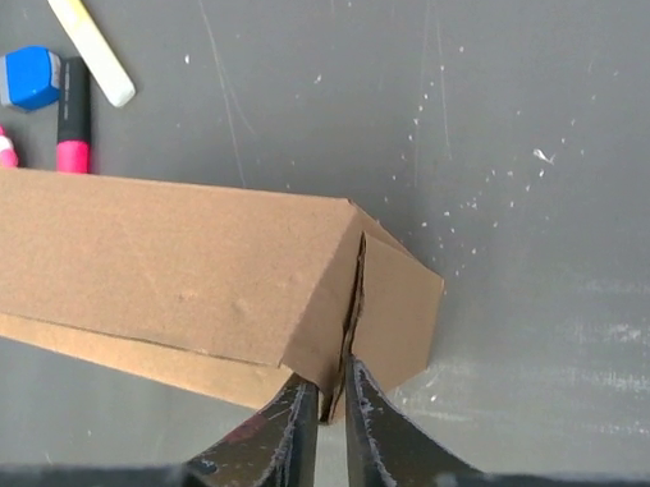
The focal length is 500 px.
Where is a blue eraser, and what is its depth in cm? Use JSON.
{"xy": [31, 68], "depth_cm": 40.7}
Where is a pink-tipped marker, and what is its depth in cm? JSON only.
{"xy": [73, 96], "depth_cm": 40.2}
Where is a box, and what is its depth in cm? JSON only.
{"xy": [215, 292], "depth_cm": 14.4}
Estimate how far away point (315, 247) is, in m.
0.14
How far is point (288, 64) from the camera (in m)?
0.36
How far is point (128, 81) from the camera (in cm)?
39.0
